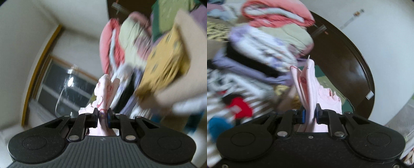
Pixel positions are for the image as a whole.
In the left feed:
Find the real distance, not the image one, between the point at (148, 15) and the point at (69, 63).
Around 1.8 meters, point to point.
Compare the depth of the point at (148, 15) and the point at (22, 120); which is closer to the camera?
The nearer one is the point at (148, 15).
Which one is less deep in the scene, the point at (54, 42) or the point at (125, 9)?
The point at (125, 9), it seems.
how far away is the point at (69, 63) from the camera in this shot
I'd say 1.9 meters.
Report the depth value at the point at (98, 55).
Depth: 1.8 meters.
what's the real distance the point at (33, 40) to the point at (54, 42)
Somewhere around 0.5 meters.
